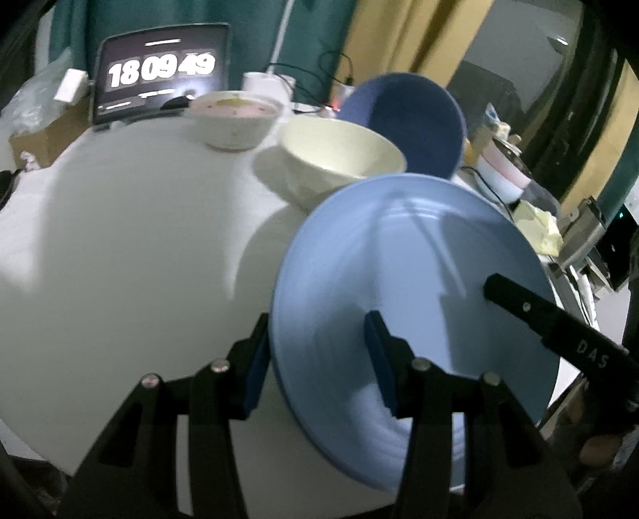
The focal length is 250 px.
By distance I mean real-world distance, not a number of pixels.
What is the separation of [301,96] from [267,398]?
51.6 cm

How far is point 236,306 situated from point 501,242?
0.202 m

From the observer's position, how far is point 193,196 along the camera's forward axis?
8.18 inches

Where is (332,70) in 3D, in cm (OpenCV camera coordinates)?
(3.1, -38.9, 40.1)

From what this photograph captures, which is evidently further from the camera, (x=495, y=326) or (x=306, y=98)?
(x=306, y=98)

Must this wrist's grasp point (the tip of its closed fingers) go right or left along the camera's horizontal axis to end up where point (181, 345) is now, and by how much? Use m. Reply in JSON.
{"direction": "left", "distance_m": 0.084}

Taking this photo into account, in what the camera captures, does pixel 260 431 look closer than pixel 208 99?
Yes

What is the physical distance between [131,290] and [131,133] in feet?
0.917

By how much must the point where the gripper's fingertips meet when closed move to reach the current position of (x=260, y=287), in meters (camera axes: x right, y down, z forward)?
(-0.040, -0.014, 0.038)

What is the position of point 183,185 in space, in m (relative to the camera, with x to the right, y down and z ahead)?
(-0.135, -0.072, 0.213)

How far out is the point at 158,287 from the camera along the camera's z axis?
146 mm

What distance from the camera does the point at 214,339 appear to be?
0.448 feet

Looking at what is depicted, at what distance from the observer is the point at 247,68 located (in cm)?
34.1

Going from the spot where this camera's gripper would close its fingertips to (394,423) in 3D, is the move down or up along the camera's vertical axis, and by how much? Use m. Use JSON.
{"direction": "down", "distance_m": 0.047}

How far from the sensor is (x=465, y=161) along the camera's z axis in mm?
436

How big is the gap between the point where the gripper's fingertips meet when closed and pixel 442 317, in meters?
0.079

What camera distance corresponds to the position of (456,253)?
0.515ft

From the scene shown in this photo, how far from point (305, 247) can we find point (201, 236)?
0.346 feet

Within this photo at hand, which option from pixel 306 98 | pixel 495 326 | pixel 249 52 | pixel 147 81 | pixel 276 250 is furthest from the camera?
pixel 306 98

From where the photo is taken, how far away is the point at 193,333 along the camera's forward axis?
0.443 ft

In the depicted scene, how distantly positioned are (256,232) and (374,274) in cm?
10.8

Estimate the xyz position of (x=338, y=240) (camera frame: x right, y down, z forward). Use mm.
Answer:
(12, -10, 141)

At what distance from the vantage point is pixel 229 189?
0.227 meters

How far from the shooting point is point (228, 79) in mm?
350

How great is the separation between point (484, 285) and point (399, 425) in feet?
0.357

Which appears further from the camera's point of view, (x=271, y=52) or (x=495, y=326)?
(x=271, y=52)

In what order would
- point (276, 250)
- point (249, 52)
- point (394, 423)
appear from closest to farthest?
1. point (394, 423)
2. point (276, 250)
3. point (249, 52)
